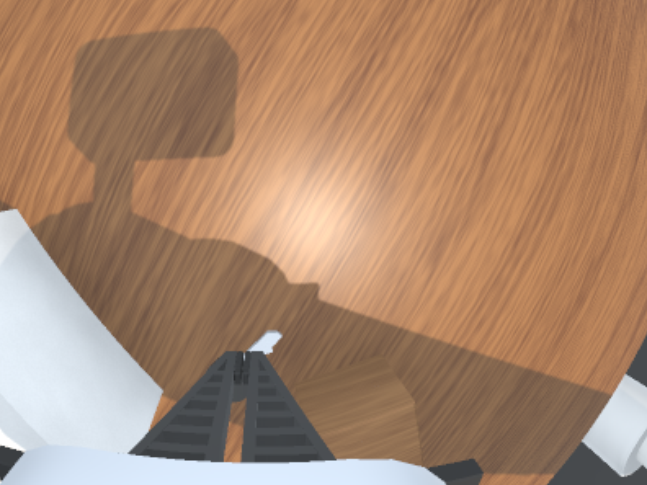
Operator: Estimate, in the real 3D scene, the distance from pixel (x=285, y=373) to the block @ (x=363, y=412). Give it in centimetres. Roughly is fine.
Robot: 5
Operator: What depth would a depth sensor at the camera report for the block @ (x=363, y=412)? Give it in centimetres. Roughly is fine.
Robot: 13
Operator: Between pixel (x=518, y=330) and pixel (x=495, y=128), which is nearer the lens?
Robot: pixel (x=495, y=128)
